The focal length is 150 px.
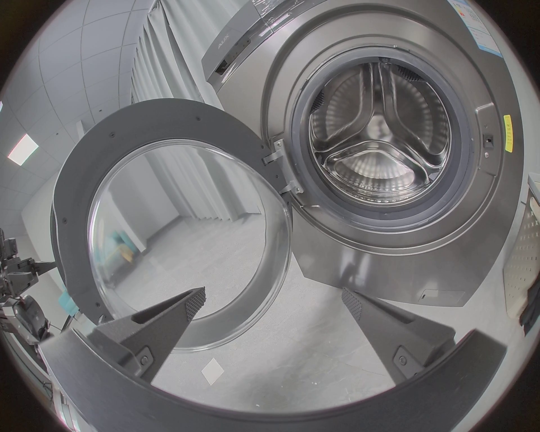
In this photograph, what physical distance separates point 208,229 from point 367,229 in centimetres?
171.0

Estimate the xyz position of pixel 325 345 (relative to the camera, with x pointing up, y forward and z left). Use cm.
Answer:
(-39.1, 33.4, -16.6)

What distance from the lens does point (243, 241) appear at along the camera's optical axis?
1114 mm

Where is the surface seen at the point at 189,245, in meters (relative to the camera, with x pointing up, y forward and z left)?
(-0.329, 1.515, 0.911)

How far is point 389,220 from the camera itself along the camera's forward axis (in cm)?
23.8

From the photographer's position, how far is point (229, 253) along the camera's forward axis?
104.9cm

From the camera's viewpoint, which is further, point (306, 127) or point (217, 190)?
point (217, 190)

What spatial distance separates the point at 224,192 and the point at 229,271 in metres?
0.714

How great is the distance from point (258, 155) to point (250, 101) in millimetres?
132

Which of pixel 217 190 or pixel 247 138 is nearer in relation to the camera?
pixel 247 138

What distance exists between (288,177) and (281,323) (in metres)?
0.498

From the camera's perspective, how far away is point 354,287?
0.410 metres

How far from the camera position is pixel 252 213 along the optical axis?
61.47 inches

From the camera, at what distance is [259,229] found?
3.856ft

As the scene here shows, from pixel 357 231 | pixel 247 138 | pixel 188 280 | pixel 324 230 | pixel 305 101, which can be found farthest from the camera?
pixel 188 280

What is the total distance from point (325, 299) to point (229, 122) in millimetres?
597

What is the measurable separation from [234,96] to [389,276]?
0.585 m

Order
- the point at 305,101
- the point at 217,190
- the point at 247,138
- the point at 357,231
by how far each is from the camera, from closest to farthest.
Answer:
the point at 305,101 < the point at 247,138 < the point at 357,231 < the point at 217,190

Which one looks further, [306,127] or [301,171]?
[301,171]

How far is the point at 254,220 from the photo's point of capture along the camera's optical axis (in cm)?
138.1

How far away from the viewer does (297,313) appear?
18.61 inches

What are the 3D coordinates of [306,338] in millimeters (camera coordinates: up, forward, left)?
(-394, 380, -116)

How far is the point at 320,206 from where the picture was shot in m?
0.333
